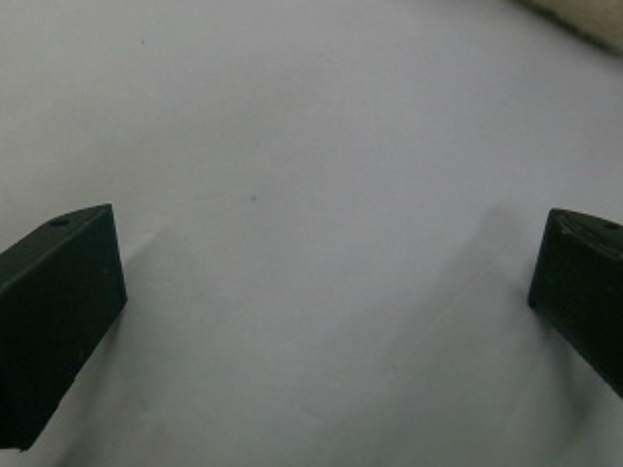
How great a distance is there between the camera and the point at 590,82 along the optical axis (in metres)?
0.128

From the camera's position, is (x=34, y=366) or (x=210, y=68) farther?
(x=210, y=68)

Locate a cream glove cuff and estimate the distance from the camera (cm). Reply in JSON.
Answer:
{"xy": [616, 16], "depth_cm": 12.5}

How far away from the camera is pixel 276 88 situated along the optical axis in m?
0.121

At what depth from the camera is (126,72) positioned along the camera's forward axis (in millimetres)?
121

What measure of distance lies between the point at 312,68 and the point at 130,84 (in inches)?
2.03

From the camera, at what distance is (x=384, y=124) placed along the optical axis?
11.7cm

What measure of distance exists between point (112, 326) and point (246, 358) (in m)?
0.030

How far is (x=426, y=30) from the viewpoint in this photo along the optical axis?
134 mm

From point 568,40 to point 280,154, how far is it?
0.324 feet

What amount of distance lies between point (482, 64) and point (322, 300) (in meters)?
0.087

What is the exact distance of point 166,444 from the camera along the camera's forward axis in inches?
3.23

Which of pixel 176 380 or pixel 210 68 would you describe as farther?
pixel 210 68

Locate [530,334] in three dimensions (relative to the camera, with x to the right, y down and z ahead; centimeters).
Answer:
(4.7, 2.2, 9.5)

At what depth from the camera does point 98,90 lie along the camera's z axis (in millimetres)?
118

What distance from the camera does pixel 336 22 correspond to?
0.133 meters

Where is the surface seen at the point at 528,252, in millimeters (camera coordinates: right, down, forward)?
(51, 4, 103)
